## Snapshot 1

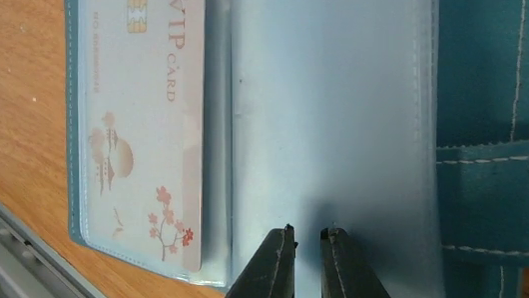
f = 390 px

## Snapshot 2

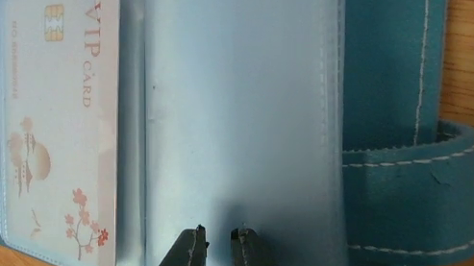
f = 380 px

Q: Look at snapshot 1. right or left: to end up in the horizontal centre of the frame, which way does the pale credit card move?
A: Right.
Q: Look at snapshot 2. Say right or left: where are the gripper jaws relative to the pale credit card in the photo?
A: Right.
